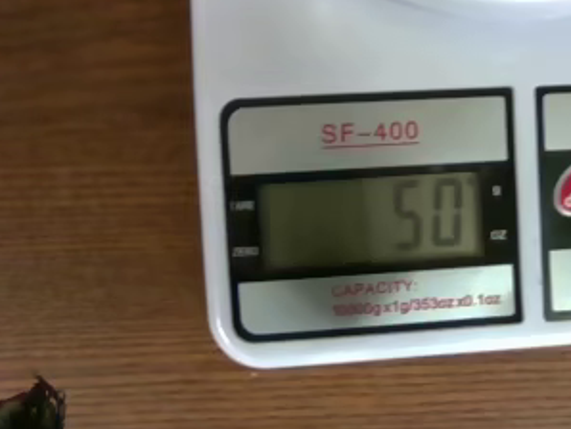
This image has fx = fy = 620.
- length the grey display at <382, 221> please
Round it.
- 2 inches or so.
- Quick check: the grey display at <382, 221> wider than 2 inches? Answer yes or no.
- No
